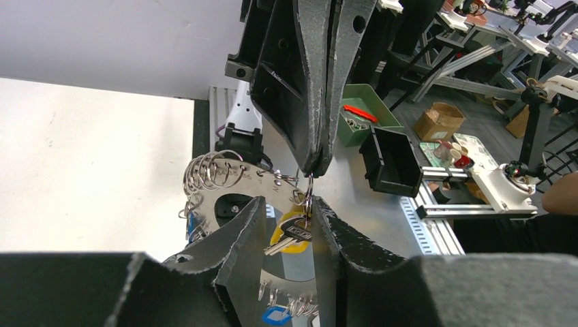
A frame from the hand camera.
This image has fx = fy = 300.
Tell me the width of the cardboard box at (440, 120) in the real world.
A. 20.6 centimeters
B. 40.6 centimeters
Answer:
B
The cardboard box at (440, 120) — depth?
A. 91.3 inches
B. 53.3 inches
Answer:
A
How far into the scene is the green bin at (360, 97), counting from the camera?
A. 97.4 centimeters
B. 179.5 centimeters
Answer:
A
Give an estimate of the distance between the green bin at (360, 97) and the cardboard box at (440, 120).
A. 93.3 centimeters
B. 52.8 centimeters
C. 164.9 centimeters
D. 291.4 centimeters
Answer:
C
